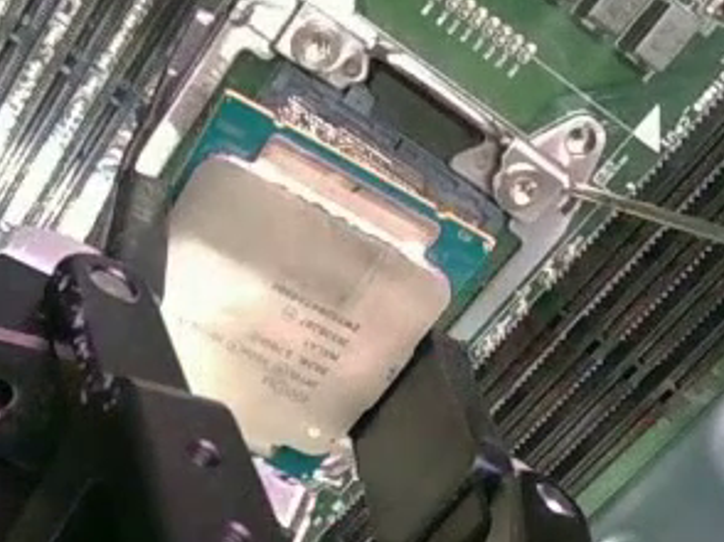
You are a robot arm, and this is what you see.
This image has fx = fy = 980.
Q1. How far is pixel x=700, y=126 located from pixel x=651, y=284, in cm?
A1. 3.2 centimetres.

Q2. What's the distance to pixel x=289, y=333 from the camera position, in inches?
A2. 5.9 inches.

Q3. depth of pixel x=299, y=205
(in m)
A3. 0.141 metres.

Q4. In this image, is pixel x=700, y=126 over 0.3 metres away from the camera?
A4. No.

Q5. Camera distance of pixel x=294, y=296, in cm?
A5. 14.8 centimetres.

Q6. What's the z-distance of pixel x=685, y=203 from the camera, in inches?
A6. 7.8 inches.

